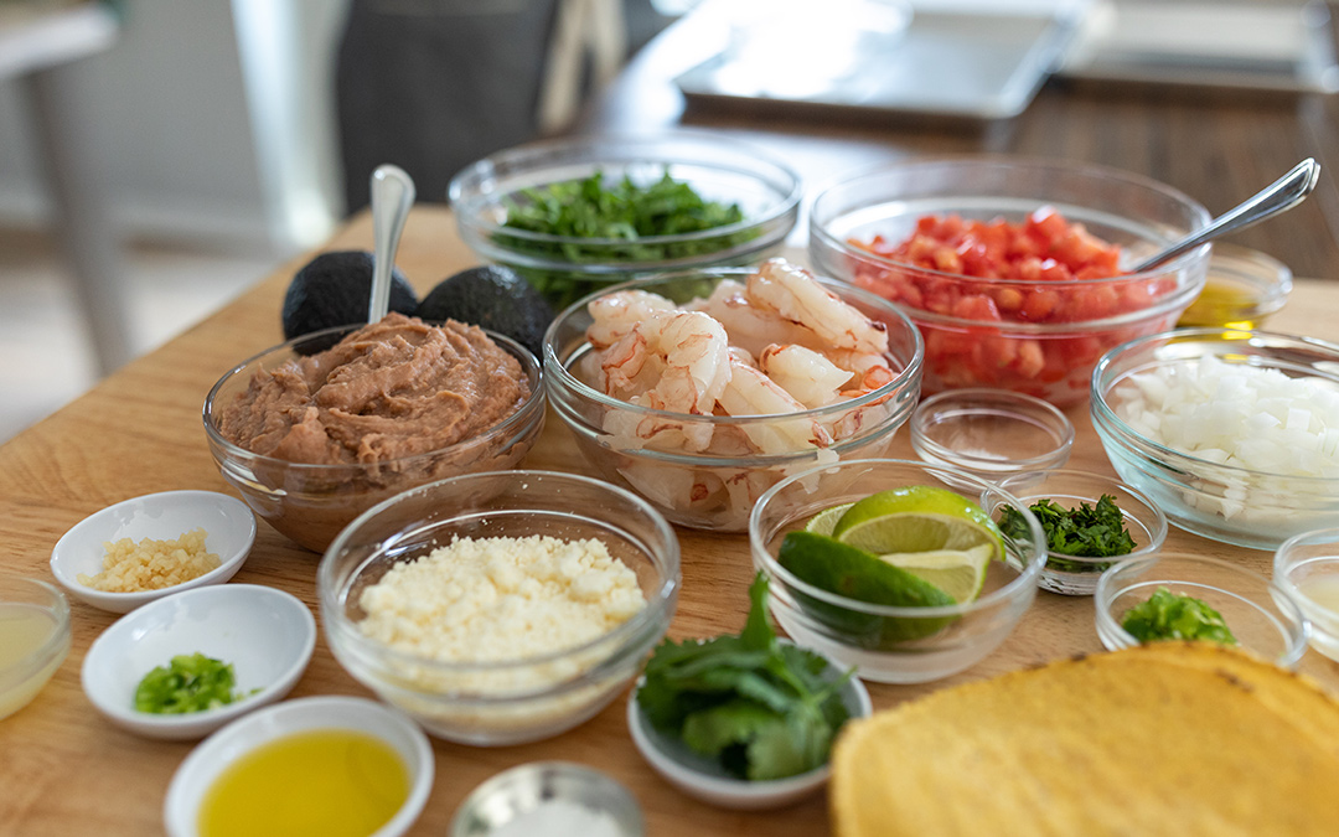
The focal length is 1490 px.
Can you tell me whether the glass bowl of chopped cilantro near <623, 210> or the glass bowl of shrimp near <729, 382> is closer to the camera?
The glass bowl of shrimp.
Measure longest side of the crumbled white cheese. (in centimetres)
9.4 cm.
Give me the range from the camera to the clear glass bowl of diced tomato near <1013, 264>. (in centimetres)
67.9 cm.
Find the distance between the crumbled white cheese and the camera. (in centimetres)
50.6 cm.
